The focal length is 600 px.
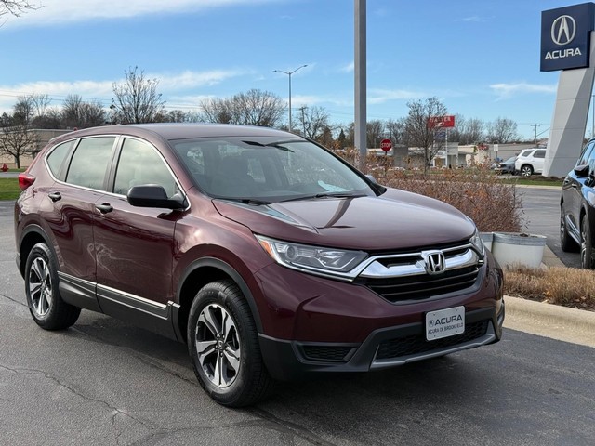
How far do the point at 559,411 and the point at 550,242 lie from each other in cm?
781

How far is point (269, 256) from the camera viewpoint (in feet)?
11.0

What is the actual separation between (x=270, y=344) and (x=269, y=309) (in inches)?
7.6

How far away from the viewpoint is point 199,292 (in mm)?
3779

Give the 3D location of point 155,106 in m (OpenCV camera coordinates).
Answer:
(-9.83, -8.09, 41.56)

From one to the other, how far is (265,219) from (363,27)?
983 cm

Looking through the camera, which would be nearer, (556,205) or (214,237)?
(214,237)

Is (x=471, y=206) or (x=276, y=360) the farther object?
(x=471, y=206)

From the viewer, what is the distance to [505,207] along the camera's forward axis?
904 centimetres

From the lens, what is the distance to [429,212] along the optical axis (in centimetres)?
397

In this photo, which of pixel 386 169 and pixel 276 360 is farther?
pixel 386 169

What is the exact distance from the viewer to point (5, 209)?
57.9 ft

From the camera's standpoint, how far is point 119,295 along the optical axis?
445 centimetres

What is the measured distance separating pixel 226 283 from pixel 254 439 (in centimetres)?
90

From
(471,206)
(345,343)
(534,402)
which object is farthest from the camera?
(471,206)

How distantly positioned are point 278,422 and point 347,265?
1.04 meters

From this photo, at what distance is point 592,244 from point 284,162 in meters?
4.29

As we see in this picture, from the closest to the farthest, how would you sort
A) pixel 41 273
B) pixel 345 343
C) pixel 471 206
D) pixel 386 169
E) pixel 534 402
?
pixel 345 343
pixel 534 402
pixel 41 273
pixel 471 206
pixel 386 169

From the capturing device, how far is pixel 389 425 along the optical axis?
11.3 ft

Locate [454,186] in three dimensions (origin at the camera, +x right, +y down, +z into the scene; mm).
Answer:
(2378, -557, 9102)

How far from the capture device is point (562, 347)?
4.86 metres

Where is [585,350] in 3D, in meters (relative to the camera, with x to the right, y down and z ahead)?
(2.28, 1.01, 4.76)

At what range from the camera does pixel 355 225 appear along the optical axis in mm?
3502
